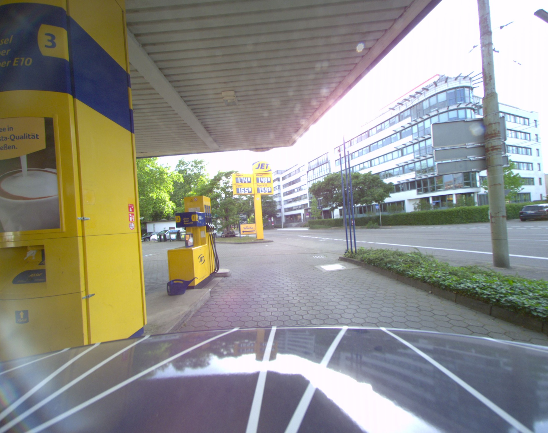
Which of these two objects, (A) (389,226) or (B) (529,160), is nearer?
(A) (389,226)

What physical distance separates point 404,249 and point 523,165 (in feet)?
178

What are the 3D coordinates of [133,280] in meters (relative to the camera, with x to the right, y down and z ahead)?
(-1.76, 0.80, 2.64)

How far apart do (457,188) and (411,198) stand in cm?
625

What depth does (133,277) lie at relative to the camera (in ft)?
8.67

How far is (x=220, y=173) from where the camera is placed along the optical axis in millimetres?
26365

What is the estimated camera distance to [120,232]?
2510 mm

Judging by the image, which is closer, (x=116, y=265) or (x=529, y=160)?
(x=116, y=265)

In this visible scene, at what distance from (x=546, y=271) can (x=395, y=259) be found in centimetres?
441

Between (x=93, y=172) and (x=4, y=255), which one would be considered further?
(x=93, y=172)

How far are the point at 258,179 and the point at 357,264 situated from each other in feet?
50.8

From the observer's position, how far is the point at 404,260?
5985 mm

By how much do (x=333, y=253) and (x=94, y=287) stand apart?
1038 centimetres

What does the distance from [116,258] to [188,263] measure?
225 centimetres

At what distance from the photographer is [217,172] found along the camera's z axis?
89.5 feet

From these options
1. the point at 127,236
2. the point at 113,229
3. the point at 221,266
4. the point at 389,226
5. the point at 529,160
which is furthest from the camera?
the point at 529,160

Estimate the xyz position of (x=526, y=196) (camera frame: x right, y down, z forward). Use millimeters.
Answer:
(50803, -3913, 42262)

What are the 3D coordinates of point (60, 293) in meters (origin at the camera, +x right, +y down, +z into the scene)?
(-1.81, 0.65, 1.79)

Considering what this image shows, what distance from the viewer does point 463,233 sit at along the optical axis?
16.3 meters

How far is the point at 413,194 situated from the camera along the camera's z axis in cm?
3591

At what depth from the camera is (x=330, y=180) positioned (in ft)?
110

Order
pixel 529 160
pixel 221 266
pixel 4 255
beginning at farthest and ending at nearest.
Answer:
pixel 529 160, pixel 221 266, pixel 4 255

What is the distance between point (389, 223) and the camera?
31.5m
